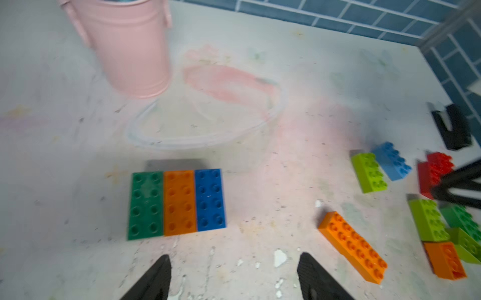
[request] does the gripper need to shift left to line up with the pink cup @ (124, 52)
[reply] Yes.
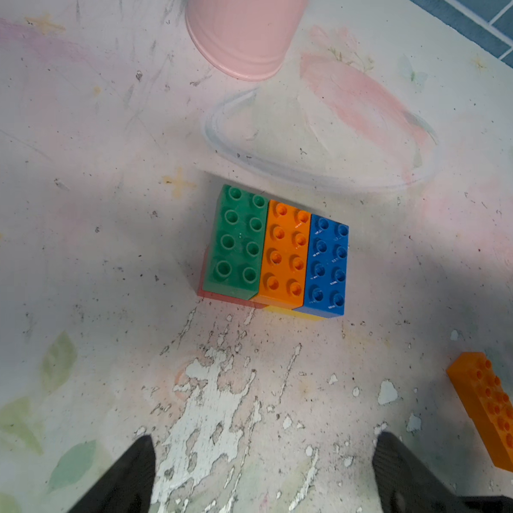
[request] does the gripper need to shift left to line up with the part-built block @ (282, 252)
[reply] No.
